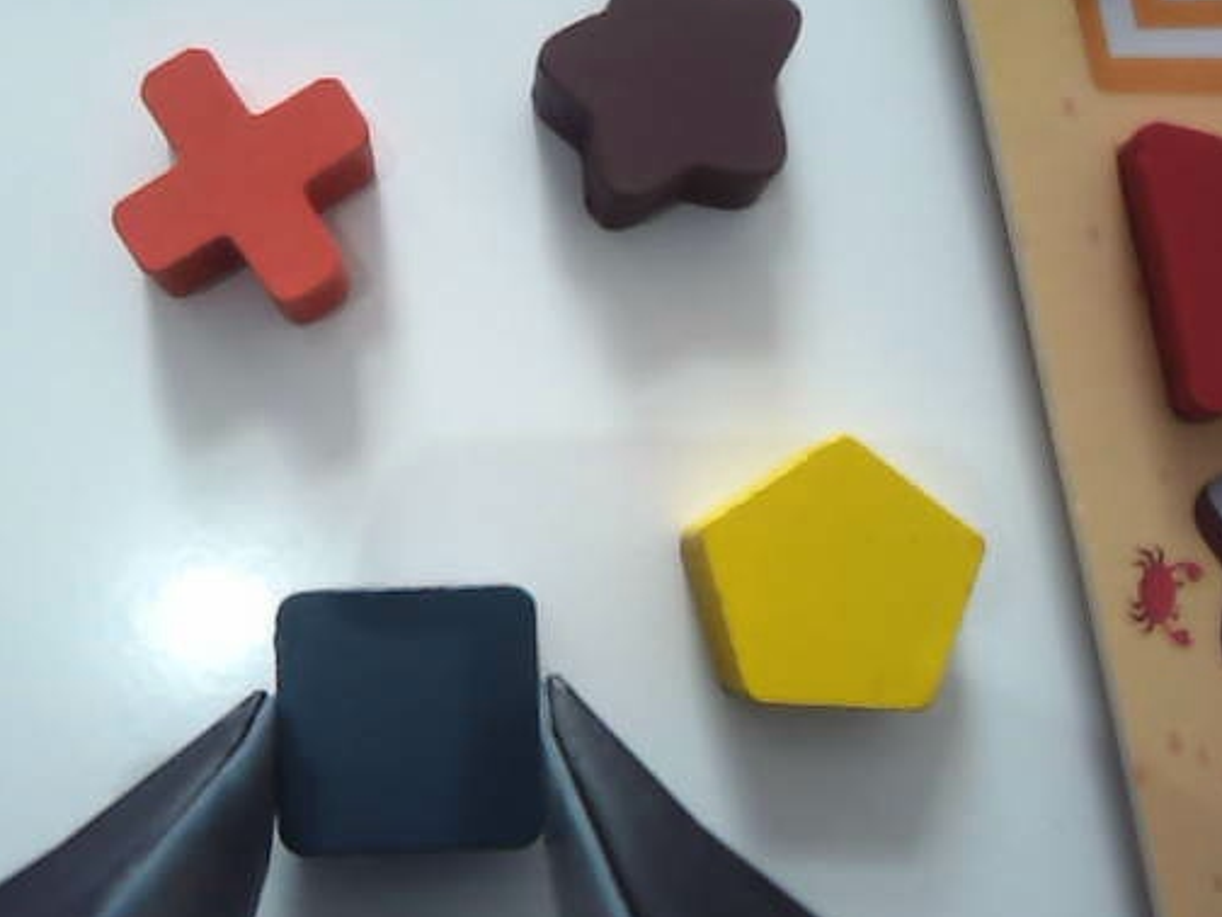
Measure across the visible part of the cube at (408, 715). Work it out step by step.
Real size ≈ 3.1 cm
Edges: (406, 590), (412, 852)
Size in the image = sqrt((412 - 406)^2 + (852 - 590)^2) = 262 px
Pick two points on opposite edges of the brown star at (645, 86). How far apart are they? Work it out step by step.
Real size ≈ 3.0 cm
Edges: (537, 74), (778, 101)
Size in the image = sqrt((778 - 537)^2 + (101 - 74)^2) = 243 px
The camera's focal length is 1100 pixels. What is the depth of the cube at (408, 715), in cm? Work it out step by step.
Distance from the camera = focal length * real size / size in the image = 1100 * 3.1 / 262 = 13.0 cm
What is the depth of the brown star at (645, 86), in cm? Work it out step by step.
Distance from the camera = focal length * real size / size in the image = 1100 * 3.0 / 243 = 13.6 cm
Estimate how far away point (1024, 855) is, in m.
0.14
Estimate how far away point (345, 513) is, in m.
0.15
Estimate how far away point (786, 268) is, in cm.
14.8
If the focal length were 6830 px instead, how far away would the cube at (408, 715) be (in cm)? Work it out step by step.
Distance from the camera = focal length * real size / size in the image = 6830 * 3.1 / 262 = 80.8 cm
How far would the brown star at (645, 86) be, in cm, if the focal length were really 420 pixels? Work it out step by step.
Distance from the camera = focal length * real size / size in the image = 420 * 3.0 / 243 = 5.2 cm
